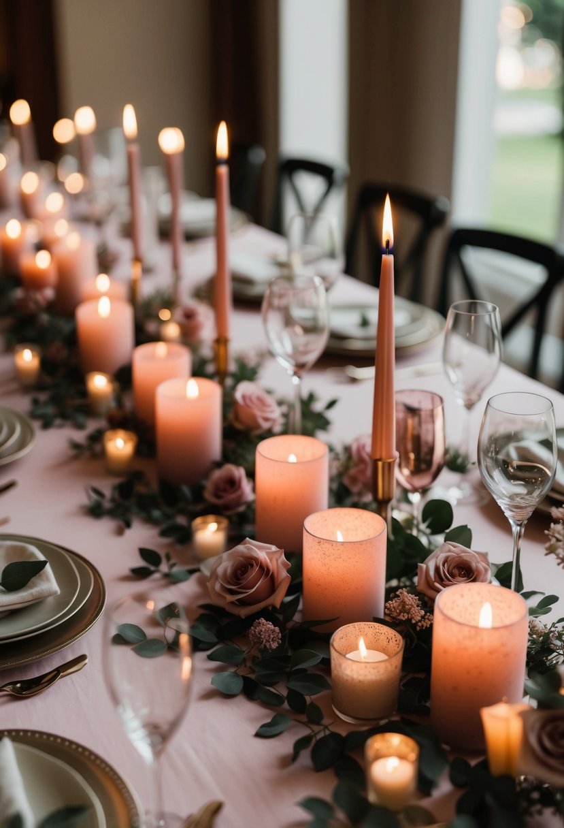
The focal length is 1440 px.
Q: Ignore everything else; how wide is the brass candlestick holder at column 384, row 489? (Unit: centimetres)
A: Somewhere near 2.1cm.
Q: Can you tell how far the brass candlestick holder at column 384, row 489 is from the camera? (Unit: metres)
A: It's 1.346m away.
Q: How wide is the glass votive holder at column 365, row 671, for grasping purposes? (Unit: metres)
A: Probably around 0.058m.
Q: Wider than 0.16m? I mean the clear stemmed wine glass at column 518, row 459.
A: no
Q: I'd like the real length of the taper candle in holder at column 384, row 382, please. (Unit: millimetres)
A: Roughly 306mm.
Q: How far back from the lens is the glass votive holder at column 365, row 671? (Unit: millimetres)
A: It's 1176mm away.
